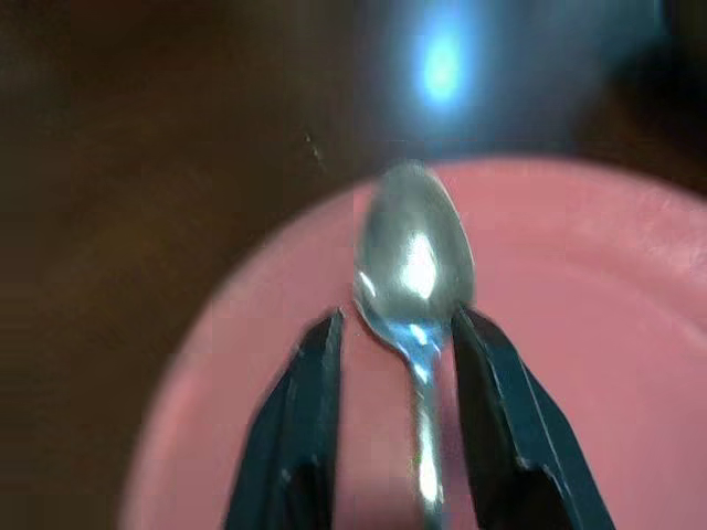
Operator: Give me the depth of the spot at pixel x=328, y=405.
Robot: 8 cm
Operator: What's the depth to the spot at pixel x=309, y=401?
Robot: 8 cm
Operator: Depth ordering question: the spot at pixel x=286, y=272 in front of the spot at pixel x=208, y=224 relative to the camera? Yes or no?
Robot: yes
Operator: Which of the spot at pixel x=221, y=389 and the spot at pixel x=528, y=474 is the camera farther from?
Robot: the spot at pixel x=221, y=389
Operator: What's the depth to the spot at pixel x=293, y=260?
Robot: 14 cm
